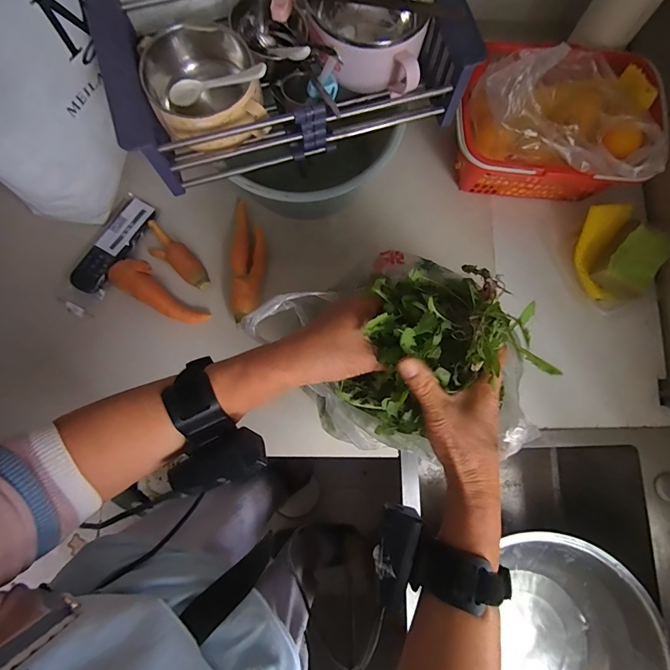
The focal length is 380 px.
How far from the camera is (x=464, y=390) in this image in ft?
1.045

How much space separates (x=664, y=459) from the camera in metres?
0.510

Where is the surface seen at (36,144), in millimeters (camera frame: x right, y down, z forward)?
(-329, -210, 430)

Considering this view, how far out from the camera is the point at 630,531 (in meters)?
0.598

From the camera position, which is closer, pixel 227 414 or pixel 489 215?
pixel 227 414

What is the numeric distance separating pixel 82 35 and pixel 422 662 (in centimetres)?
64.1

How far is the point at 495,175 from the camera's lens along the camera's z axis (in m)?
0.515

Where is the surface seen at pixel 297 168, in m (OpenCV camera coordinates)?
(-0.055, -0.249, 0.574)

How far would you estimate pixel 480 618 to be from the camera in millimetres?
258

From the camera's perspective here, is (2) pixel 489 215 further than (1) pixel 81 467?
Yes

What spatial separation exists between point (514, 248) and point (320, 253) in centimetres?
30.6

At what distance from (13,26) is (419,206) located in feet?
1.634

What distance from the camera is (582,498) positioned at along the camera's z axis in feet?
2.165

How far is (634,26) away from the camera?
1.591ft

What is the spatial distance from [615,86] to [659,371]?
39.4cm

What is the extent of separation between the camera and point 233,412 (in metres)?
0.308

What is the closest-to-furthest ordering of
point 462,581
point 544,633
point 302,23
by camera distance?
point 462,581 < point 302,23 < point 544,633

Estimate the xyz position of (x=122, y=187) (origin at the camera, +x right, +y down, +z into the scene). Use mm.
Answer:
(-314, -220, 574)

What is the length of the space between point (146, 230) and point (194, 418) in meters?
0.382

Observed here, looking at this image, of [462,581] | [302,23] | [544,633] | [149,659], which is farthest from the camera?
[544,633]

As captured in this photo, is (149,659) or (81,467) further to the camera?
(81,467)

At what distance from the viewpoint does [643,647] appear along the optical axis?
48.7 cm
